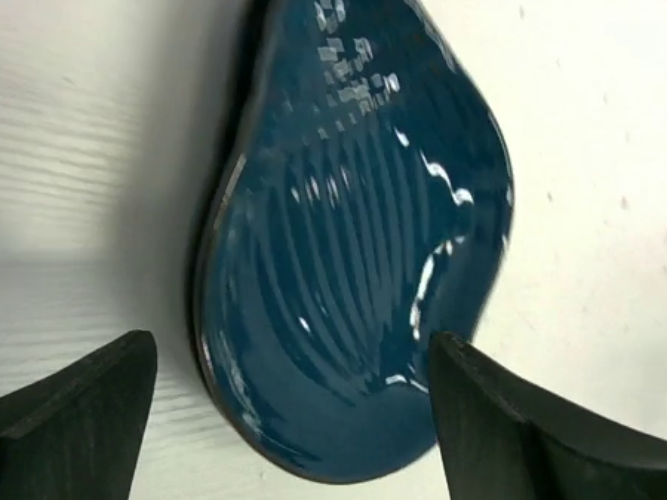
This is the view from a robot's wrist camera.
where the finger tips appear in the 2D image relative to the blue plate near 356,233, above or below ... below
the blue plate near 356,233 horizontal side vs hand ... right
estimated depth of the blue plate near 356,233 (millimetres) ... 227
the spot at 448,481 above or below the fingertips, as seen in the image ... below
